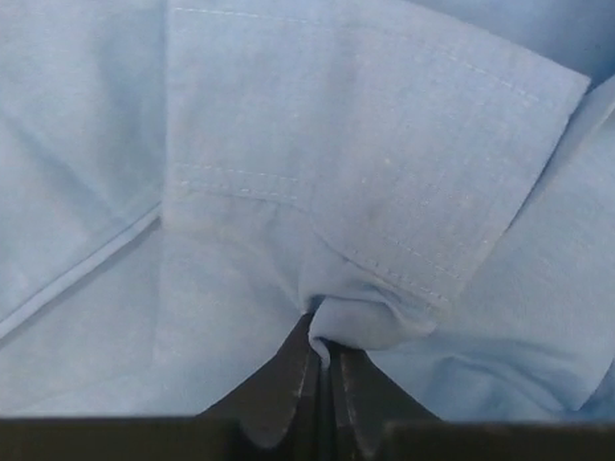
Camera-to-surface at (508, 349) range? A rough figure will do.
about 6 inches
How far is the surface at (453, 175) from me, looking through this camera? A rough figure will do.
about 5 inches
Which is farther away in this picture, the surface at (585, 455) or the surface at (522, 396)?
the surface at (522, 396)
